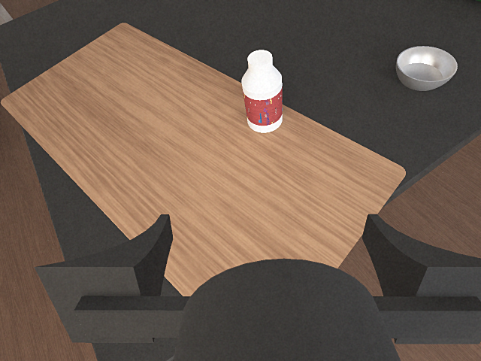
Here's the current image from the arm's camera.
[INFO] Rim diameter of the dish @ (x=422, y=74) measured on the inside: 7.7 centimetres
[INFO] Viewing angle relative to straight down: 32°
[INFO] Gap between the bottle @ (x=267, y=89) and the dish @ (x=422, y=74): 18.0 centimetres
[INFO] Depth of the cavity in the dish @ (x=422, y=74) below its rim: 2.2 centimetres
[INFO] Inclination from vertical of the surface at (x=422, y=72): 90°
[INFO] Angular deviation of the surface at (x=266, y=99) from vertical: 0°
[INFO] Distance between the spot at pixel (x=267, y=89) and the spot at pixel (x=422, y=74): 26.3 centimetres
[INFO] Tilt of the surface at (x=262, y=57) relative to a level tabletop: 0°
